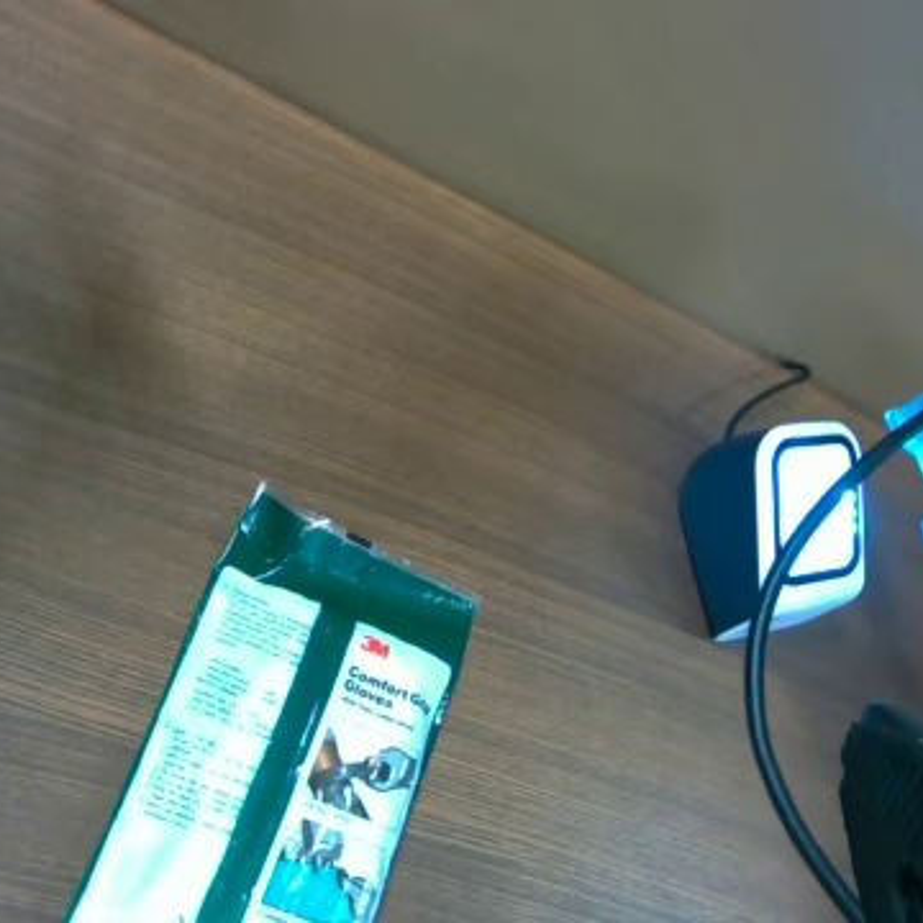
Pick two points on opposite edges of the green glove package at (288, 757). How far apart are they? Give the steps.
Physical span ≈ 12.9 cm
Opposite edges: (162, 704), (410, 809)
Apparent span = √((410 - 162)² + (809 - 704)²) = 269 px
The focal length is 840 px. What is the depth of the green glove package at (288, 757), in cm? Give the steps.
Depth = focal length × physical span / apparent span = 840 × 12.9 / 269 = 40.3 cm
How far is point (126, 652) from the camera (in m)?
0.385
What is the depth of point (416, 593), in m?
0.449
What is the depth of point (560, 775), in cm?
44.8
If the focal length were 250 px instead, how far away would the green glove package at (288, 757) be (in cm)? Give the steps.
Depth = focal length × physical span / apparent span = 250 × 12.9 / 269 = 12.0 cm
